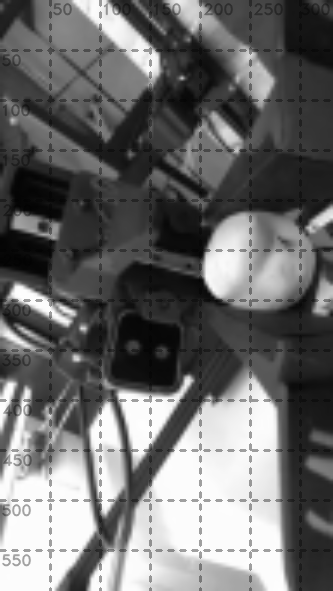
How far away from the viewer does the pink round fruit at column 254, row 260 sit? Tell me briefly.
8.7 centimeters or so.
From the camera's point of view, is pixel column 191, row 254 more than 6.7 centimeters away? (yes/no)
Yes
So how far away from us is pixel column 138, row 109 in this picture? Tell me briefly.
96.8 centimeters or so.
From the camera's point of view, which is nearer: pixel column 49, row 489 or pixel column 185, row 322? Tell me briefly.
That's pixel column 185, row 322.
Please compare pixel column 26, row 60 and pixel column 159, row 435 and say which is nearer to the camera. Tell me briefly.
Pixel column 159, row 435 is the nearer one.
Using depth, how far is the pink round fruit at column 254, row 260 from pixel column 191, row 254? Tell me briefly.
Close to 6.9 centimeters.
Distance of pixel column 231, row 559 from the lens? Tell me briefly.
That's 258.5 centimeters.
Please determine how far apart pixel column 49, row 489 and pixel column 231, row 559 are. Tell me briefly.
Approximately 169.6 centimeters.
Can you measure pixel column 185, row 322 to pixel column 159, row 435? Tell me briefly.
My estimate is 53.3 centimeters.
